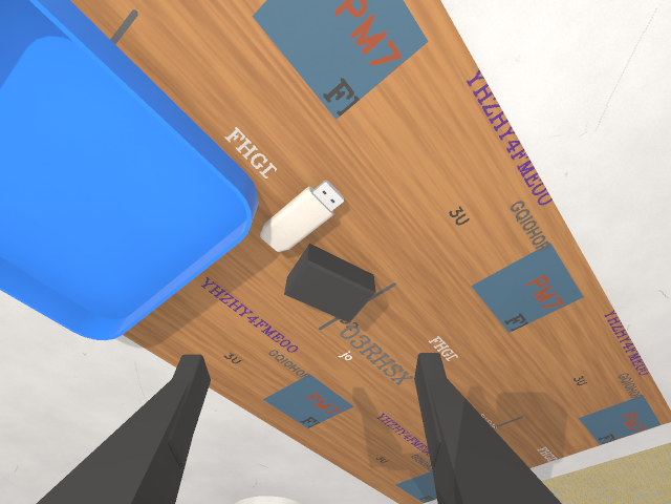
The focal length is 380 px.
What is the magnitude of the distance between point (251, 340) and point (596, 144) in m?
0.227

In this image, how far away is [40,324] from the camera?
0.252m

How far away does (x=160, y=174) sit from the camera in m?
0.187

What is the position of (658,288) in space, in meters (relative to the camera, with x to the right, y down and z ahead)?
(0.198, 0.022, 0.232)

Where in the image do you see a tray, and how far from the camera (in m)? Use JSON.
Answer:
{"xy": [102, 177], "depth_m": 0.188}

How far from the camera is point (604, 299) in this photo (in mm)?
236

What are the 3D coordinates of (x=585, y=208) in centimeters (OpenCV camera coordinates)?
(13.2, -2.3, 20.1)

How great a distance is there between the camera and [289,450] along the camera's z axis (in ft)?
1.121

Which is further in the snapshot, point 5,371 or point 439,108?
point 5,371

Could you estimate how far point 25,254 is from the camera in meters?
0.214

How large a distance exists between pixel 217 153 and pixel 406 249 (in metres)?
0.112

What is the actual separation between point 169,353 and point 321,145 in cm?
18.5

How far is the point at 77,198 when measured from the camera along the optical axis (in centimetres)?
19.4

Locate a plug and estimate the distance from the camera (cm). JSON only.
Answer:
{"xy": [301, 216], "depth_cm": 19.4}

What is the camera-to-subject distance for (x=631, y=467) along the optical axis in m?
1.674

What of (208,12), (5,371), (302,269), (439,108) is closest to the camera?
(208,12)

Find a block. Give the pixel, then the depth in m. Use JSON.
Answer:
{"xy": [329, 284], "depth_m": 0.205}

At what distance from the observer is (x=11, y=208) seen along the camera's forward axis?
198 mm

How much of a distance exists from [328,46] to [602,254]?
188 millimetres
